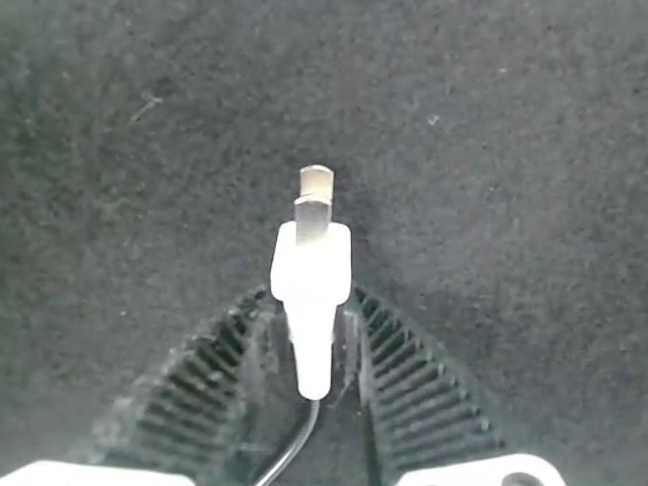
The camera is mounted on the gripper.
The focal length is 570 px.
Could you estimate how far the white two-prong plug seen at 312,272 is from the camera? In centimeters, please. Answer in JSON.
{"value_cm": 10.7}
which is nearer, the surface at 186,474 or the surface at 95,216
Answer in JSON.
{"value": "surface at 186,474"}
Does the surface at 152,218 sit beyond the 7 centimeters mark from the camera? Answer in JSON.
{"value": true}
I'd like the distance from the camera to the surface at 582,30. In centimeters, please. Answer in JSON.
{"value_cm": 10.0}
How much distance separates the camera from the surface at 646,145? In centimeters, please. Answer in JSON.
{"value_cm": 10.7}
